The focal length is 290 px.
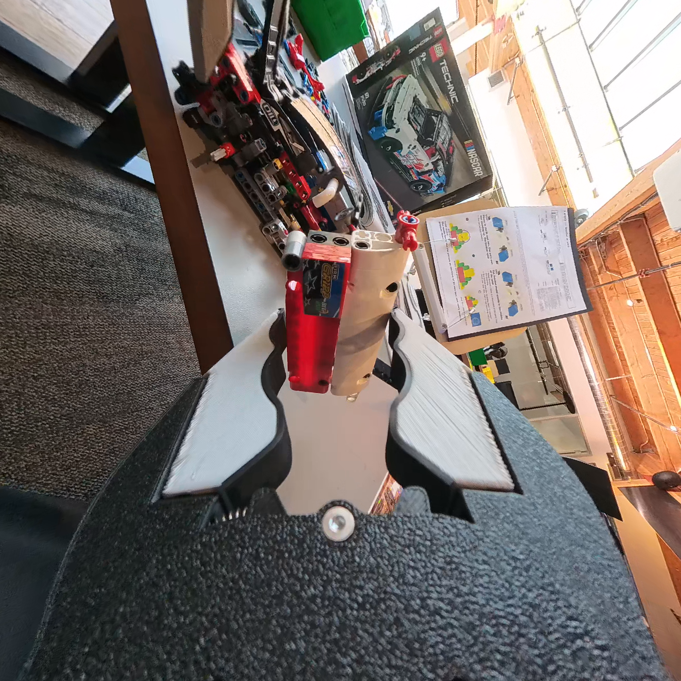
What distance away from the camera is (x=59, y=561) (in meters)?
0.169

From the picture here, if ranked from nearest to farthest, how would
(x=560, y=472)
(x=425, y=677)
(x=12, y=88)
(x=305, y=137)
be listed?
1. (x=425, y=677)
2. (x=560, y=472)
3. (x=305, y=137)
4. (x=12, y=88)

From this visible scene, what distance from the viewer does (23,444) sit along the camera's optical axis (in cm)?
54.4

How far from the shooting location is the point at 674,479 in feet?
15.713

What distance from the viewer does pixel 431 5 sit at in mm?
2605

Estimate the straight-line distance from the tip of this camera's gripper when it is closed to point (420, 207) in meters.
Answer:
0.682

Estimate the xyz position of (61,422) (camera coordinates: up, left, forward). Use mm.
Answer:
(-173, 585, 599)

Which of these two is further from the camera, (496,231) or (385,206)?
(385,206)

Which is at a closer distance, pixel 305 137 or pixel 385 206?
pixel 305 137

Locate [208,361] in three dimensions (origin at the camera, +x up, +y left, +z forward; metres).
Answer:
(-0.013, 0.082, 0.178)

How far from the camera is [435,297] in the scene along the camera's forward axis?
0.650 meters

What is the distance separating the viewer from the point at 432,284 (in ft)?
2.128

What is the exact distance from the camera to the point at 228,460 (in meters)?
0.066

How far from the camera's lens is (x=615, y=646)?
0.136 feet

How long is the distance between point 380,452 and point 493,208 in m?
0.650

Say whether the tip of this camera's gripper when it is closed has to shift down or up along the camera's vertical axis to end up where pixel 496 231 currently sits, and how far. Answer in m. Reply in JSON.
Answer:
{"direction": "up", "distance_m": 0.246}

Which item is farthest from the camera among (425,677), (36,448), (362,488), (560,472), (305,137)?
(36,448)

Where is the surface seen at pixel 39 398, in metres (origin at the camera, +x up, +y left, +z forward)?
(-0.117, 0.610, 0.580)

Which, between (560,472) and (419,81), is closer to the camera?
(560,472)

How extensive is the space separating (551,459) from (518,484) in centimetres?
1.3

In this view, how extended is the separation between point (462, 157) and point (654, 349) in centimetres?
634.0

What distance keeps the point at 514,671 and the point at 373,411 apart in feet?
0.998

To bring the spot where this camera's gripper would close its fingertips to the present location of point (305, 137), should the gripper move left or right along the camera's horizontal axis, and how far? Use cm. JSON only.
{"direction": "left", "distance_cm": 2.5}

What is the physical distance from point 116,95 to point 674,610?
8440 mm

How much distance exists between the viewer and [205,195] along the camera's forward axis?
18.3cm

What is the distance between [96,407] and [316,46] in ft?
2.939

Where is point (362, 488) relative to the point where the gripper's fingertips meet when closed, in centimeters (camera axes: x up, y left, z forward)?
(-15.1, -2.1, 11.2)
